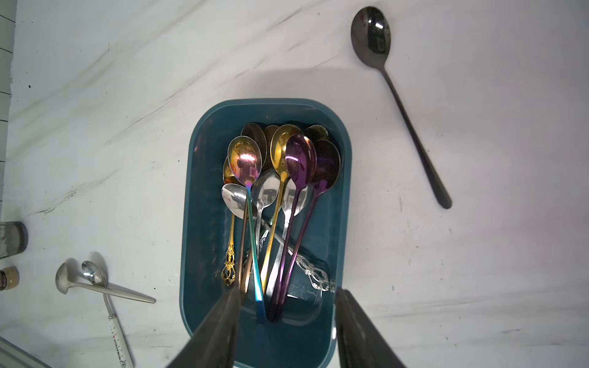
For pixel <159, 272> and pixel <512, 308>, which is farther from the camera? Pixel <159, 272> lies farther out.
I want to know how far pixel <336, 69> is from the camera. About 24.0cm from the camera.
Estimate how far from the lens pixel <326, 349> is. Roughly 18.3cm from the viewpoint.
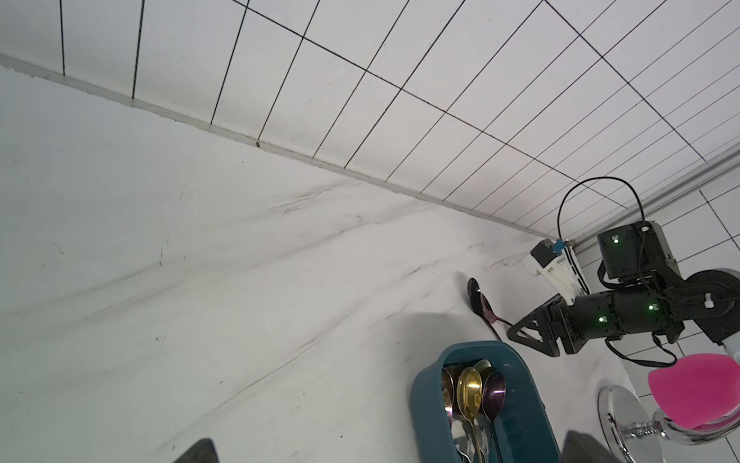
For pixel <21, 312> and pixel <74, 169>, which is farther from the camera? Pixel <74, 169> lies farther out.
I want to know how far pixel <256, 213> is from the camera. About 40.6cm from the camera.
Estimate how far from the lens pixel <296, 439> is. Roughly 31.1cm from the viewpoint.
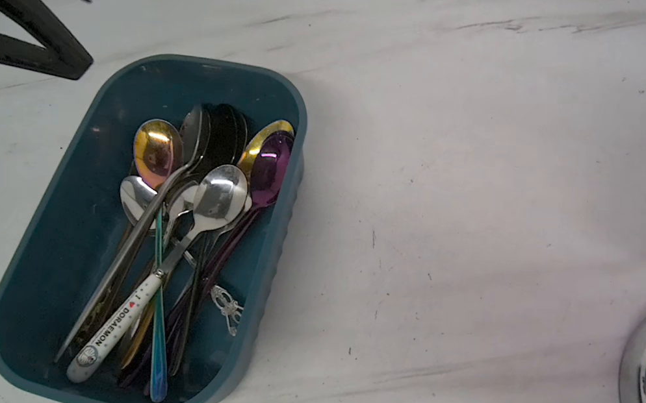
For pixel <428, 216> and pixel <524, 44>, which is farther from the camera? Pixel <524, 44> lies farther out.
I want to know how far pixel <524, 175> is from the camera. About 35.8cm from the camera.
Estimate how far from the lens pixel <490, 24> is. Roughly 44.0cm from the viewpoint.
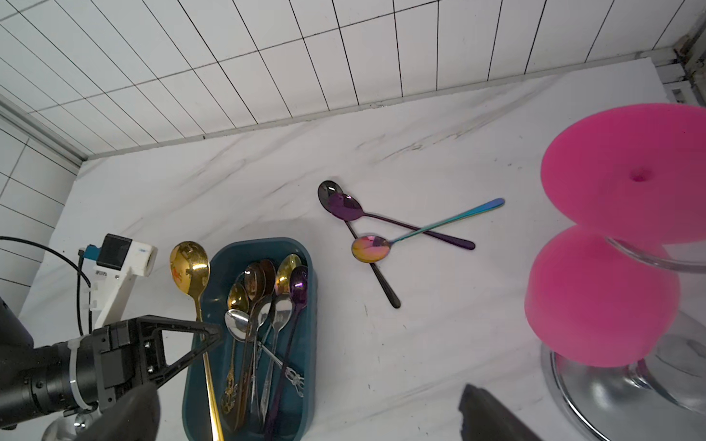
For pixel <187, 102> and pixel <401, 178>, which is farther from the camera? Pixel <187, 102> lies farther out.
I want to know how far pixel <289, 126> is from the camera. About 60.9cm from the camera.
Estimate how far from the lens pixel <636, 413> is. Roughly 33.7cm from the viewpoint.
